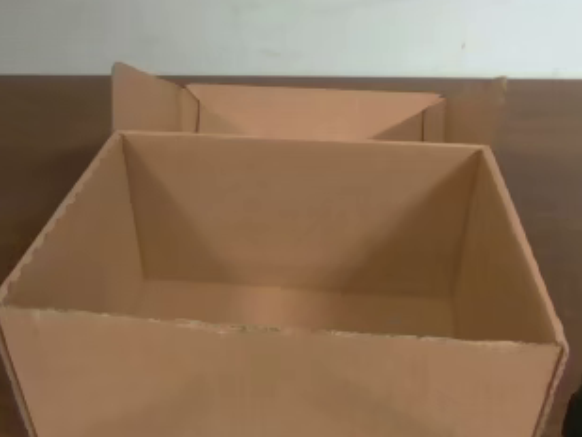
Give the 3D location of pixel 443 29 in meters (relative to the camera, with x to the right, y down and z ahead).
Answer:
(0.150, -0.186, 0.594)

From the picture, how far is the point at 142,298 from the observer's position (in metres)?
0.364

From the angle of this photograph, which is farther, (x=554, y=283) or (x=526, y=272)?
(x=554, y=283)

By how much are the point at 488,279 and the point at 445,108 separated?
0.185 m

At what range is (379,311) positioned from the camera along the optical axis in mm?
353

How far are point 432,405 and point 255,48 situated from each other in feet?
1.542

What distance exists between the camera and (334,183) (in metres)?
0.323

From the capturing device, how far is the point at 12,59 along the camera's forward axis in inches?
24.81

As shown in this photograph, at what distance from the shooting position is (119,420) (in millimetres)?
241

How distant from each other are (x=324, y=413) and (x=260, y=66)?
461 millimetres

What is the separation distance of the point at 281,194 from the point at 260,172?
1.8cm

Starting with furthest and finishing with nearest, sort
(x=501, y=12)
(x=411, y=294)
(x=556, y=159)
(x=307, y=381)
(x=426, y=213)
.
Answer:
(x=501, y=12)
(x=556, y=159)
(x=411, y=294)
(x=426, y=213)
(x=307, y=381)

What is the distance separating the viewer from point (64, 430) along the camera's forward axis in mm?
249

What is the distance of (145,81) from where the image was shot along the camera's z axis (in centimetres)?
37.4

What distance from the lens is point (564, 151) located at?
19.72 inches

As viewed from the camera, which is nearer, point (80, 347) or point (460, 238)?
point (80, 347)

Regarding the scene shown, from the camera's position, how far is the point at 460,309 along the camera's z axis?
0.336 meters

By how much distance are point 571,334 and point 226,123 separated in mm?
267

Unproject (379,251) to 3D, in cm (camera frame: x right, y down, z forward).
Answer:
(4.9, 1.8, 34.6)

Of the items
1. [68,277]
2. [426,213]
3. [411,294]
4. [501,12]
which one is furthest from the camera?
[501,12]

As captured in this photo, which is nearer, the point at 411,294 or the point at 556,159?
the point at 411,294

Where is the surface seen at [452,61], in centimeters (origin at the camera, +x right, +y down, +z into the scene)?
(16.4, -16.0, 61.4)

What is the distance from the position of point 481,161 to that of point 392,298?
0.102 metres
